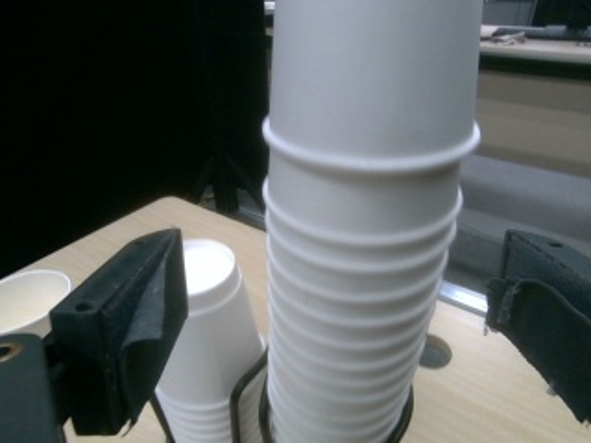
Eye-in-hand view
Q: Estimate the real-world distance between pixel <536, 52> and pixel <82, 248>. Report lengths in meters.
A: 1.459 meters
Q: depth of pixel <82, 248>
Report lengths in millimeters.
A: 634 millimeters
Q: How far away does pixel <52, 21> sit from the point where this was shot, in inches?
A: 37.1 inches
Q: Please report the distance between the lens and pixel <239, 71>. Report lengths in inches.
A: 56.4 inches
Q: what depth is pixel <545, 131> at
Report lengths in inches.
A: 56.5 inches
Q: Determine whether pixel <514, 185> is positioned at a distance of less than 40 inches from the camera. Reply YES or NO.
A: NO
